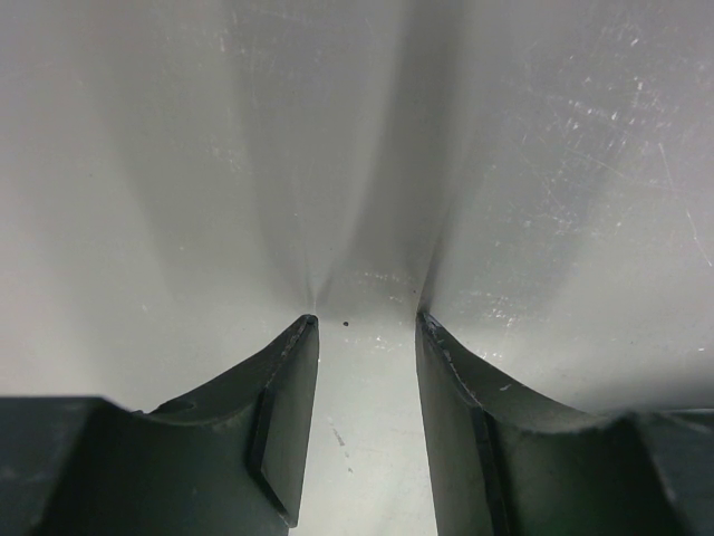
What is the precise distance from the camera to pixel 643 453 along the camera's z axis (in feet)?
0.106

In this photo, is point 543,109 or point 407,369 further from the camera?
point 407,369

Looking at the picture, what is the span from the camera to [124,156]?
0.404 feet

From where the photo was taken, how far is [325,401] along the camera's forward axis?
7.60 inches

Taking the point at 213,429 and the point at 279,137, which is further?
the point at 279,137

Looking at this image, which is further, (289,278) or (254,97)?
(289,278)

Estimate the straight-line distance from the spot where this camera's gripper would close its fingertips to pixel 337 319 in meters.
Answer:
0.012

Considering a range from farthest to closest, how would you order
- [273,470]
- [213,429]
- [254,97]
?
[254,97] → [273,470] → [213,429]

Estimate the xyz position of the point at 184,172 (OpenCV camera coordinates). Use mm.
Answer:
(-51, -27, 124)

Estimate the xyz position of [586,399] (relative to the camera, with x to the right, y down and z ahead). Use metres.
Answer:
(0.085, 0.050, 0.165)

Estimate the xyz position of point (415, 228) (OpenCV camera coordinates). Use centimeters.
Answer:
(1.5, -1.2, 12.5)

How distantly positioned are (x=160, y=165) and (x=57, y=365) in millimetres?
144

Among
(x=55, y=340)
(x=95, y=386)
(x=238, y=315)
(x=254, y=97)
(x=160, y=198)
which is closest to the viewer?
(x=254, y=97)

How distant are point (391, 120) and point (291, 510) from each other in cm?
9.8

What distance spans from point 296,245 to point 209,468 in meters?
0.088

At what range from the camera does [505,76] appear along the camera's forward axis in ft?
0.311

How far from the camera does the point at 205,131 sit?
0.375ft

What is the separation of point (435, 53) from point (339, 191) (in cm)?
4.3

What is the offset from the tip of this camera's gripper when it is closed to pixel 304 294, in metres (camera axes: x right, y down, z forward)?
(-0.021, -0.010, 0.001)

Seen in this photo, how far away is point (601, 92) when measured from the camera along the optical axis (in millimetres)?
94

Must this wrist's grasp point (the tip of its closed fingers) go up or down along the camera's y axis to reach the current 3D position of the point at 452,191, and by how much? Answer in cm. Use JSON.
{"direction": "up", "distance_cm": 4.0}

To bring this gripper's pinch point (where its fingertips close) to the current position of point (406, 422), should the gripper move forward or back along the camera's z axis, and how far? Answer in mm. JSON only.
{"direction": "forward", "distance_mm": 45}

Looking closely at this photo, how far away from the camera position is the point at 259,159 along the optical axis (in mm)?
118

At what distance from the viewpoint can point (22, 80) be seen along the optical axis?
112mm

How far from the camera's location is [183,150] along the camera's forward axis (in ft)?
0.391

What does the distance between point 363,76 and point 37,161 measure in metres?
0.102

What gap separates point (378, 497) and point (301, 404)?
6.64 inches
